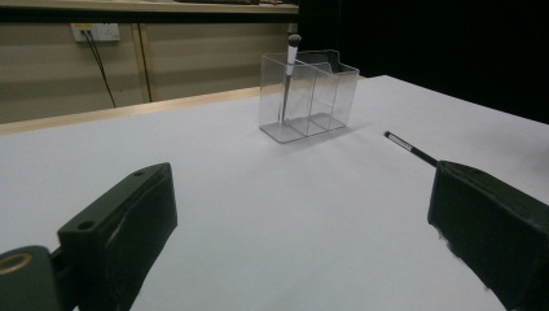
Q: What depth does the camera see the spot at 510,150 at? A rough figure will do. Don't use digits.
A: thirty-nine centimetres
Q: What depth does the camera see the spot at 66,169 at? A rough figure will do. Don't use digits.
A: twenty-nine centimetres
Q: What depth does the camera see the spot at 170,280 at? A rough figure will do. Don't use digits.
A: nineteen centimetres
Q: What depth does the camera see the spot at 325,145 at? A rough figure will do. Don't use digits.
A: thirty-seven centimetres
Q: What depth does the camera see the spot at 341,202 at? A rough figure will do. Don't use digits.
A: twenty-seven centimetres
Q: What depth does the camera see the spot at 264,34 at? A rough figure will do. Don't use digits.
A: one hundred sixty-eight centimetres
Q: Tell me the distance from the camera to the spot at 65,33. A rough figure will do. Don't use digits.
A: one hundred twelve centimetres
